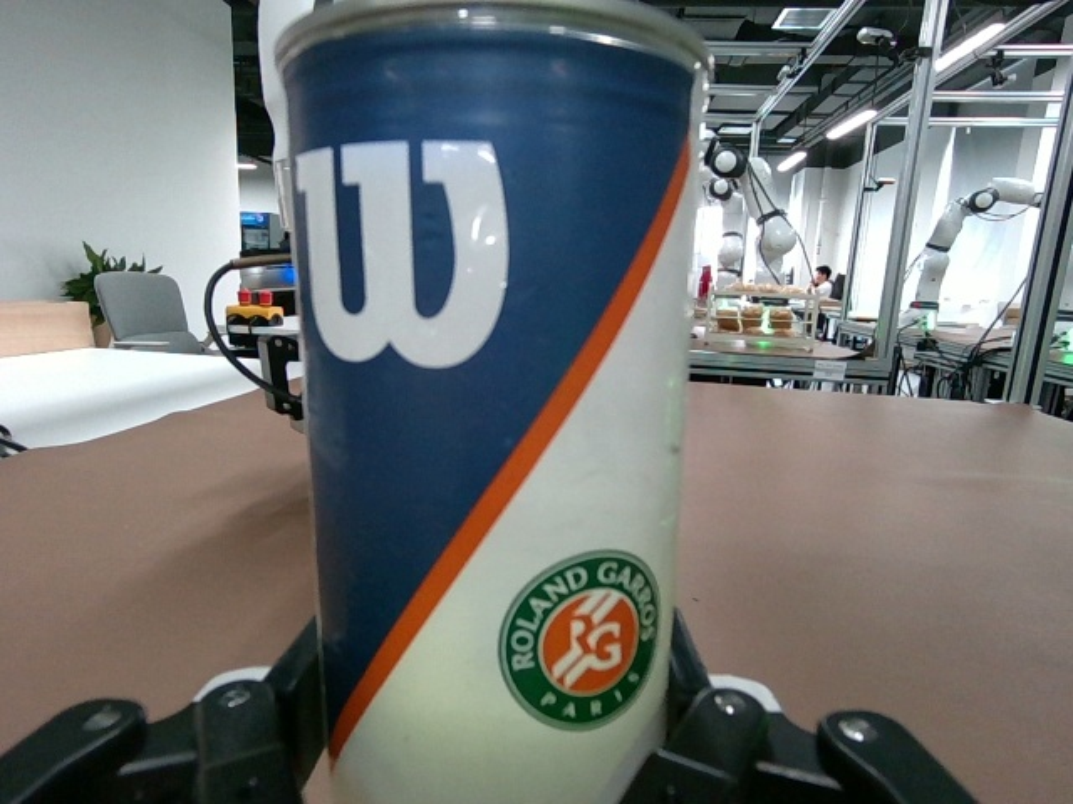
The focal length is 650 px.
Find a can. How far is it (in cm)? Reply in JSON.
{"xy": [503, 421], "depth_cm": 9.1}
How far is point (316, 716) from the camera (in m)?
0.127
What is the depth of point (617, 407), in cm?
9.6
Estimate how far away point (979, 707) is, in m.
0.281
